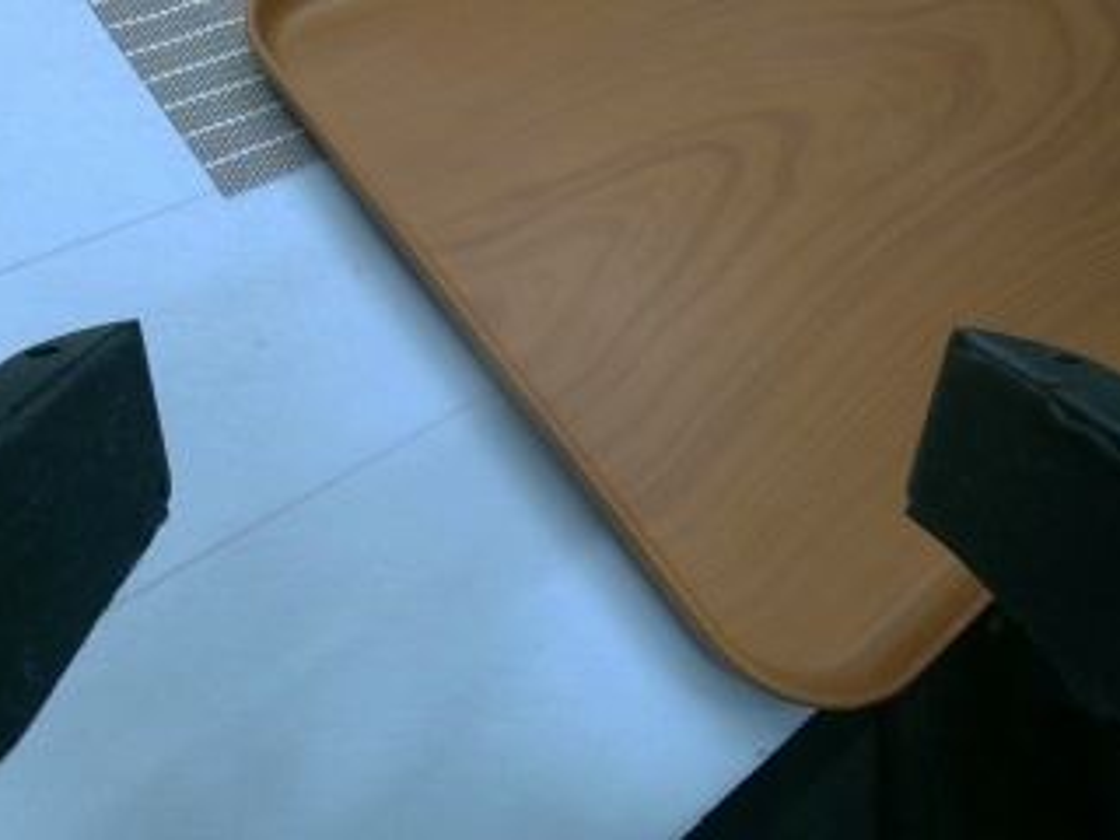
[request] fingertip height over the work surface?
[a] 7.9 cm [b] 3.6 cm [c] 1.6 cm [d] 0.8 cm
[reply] [a] 7.9 cm
